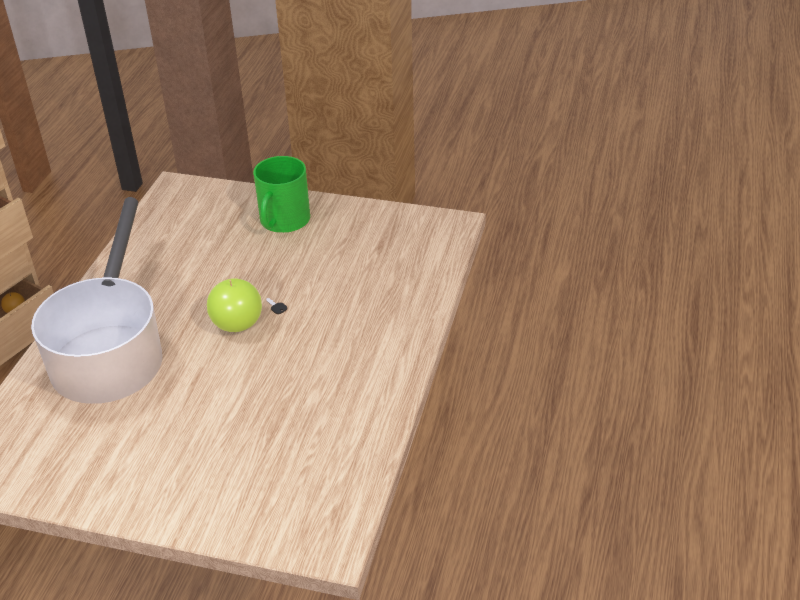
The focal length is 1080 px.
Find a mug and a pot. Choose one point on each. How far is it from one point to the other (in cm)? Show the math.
Mug: at (282, 199), depth ≈ 179.1 cm
Pot: at (100, 328), depth ≈ 165.5 cm
Gap across the image ≈ 33.7 cm
Depth gap = 179.1 - 165.5 = 13.6 cm
Distance = sqrt(gap across the image^2 + depth gap^2) = sqrt(33.7^2 + 13.6^2) = 36.3 cm
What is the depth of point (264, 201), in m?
1.767
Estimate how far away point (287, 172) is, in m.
1.856
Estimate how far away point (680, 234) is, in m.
3.289
